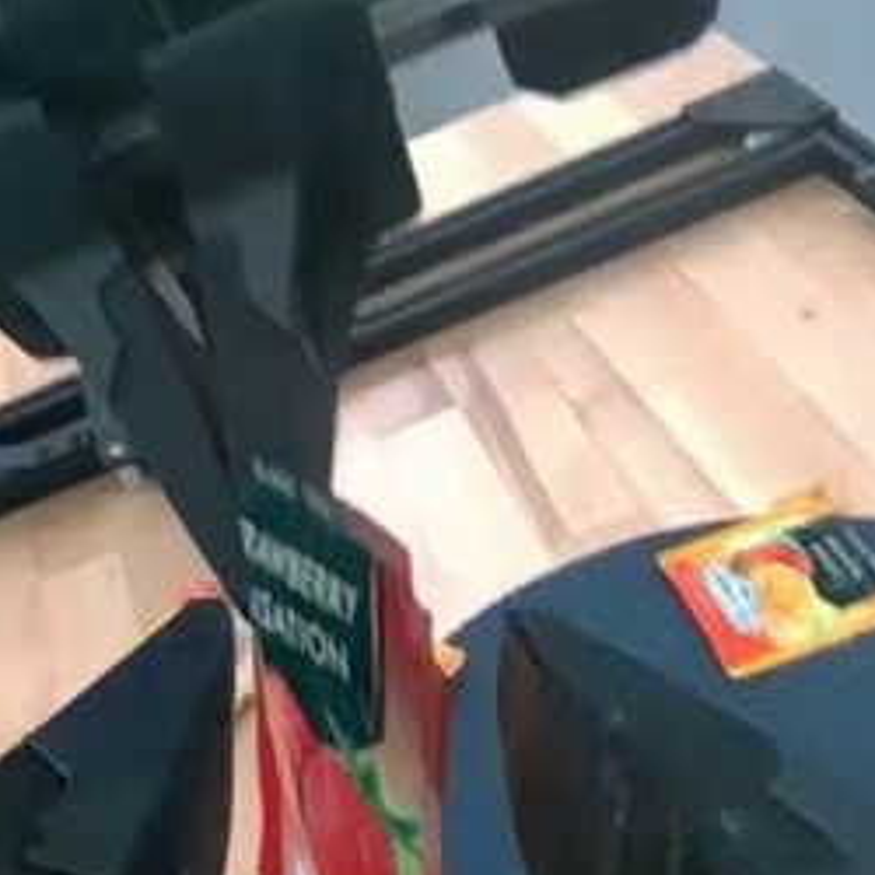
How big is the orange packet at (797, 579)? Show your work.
Physical span ≈ 7.5 cm
Edges: (698, 621), (869, 549)
Span in the image = √((869 - 698)² + (621 - 549)²) = 186 px
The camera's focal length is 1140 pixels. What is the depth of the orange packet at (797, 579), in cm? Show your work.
Distance = focal length · physical span / span in the image = 1140 · 7.5 / 186 = 46.0 cm
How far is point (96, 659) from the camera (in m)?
0.545
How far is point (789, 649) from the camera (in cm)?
43.7
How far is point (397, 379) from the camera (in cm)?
61.1
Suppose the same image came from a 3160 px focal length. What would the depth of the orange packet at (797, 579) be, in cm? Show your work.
Distance = focal length · physical span / span in the image = 3160 · 7.5 / 186 = 127.4 cm
